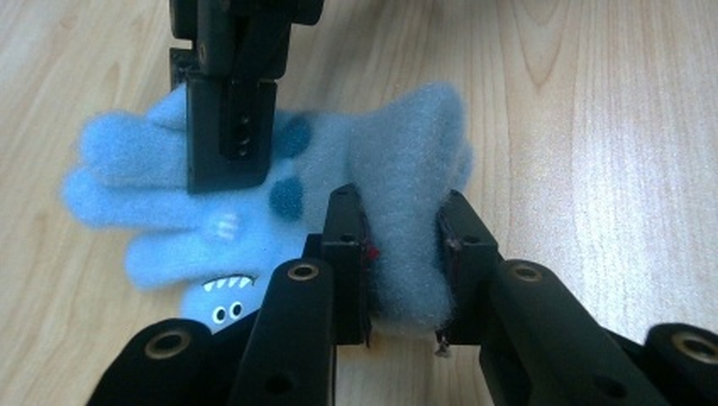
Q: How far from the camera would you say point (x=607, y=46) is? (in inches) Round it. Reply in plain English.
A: Point (x=607, y=46) sits 5 inches from the camera.
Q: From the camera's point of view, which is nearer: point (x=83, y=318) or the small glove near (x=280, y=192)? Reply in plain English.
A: Point (x=83, y=318) and the small glove near (x=280, y=192) differ in depth, and the closer of them is the small glove near (x=280, y=192).
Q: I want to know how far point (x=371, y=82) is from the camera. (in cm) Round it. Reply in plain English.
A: Looking through the camera, point (x=371, y=82) is about 16 centimeters away.
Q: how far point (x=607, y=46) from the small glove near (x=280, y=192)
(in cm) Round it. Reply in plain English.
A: The distance separating point (x=607, y=46) and the small glove near (x=280, y=192) is roughly 13 centimeters.
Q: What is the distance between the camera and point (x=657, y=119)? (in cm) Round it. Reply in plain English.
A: Point (x=657, y=119) lies at roughly 12 centimeters from the camera.
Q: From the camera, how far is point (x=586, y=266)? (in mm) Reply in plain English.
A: Looking through the camera, point (x=586, y=266) is about 112 millimeters away.
